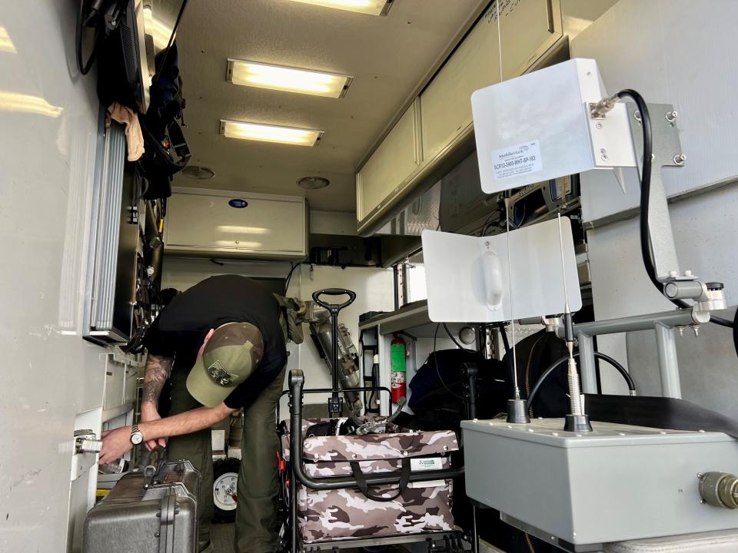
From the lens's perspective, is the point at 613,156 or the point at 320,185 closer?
the point at 613,156

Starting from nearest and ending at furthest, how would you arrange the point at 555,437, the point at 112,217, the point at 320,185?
the point at 555,437, the point at 112,217, the point at 320,185

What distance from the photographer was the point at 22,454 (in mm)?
796

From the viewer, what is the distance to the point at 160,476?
4.72 ft

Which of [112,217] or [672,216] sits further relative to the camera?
[112,217]

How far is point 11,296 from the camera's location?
0.74 meters

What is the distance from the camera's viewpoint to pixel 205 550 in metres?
2.20

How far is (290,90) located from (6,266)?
246 cm

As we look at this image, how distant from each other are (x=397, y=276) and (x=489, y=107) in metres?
3.65

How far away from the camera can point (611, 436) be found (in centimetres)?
71

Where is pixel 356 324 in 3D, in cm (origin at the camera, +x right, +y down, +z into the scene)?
(-12, 45, 479)

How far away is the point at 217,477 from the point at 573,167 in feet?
10.7

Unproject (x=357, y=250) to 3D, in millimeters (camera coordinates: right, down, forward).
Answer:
(-120, -268, 5113)

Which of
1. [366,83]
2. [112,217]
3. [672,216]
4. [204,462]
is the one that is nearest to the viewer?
[672,216]

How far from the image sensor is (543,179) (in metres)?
0.94

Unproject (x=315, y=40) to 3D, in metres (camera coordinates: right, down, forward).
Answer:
(-0.26, -1.17, 2.51)

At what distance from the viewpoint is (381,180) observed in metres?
3.47

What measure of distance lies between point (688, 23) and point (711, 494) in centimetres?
97

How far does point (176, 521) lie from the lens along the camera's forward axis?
1.09m

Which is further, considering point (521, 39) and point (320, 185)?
point (320, 185)

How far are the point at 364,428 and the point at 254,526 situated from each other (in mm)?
724

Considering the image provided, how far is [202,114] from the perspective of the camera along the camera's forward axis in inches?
126

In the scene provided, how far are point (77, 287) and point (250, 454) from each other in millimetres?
1465
